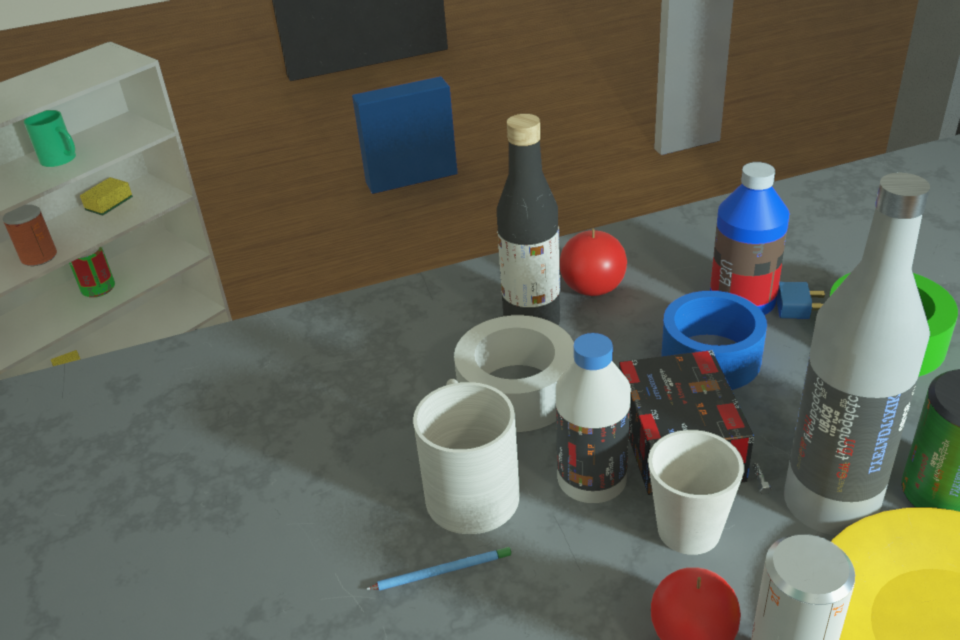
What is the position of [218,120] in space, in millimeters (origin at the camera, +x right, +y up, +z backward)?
(-992, 757, -3639)

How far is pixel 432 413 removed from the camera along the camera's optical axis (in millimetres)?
803

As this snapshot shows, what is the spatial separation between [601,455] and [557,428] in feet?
0.139

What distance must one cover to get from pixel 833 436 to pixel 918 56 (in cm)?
134.6

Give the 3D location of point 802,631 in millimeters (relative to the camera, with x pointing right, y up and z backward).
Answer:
(199, -192, -591)

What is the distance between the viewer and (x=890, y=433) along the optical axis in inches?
27.78

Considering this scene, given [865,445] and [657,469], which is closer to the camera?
[865,445]

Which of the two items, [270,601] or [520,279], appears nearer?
[270,601]

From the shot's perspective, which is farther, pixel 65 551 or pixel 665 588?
pixel 65 551

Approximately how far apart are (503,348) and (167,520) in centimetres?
34.8

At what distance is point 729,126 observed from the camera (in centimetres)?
332.6

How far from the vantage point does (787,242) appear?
110.2 cm

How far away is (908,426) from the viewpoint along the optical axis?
861 millimetres

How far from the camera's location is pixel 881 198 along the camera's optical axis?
61.9 centimetres

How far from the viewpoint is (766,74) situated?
3.636 m

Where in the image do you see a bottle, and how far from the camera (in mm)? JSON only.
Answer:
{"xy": [751, 239], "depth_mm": 939}

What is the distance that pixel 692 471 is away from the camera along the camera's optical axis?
0.782m

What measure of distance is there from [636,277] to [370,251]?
6.110 feet
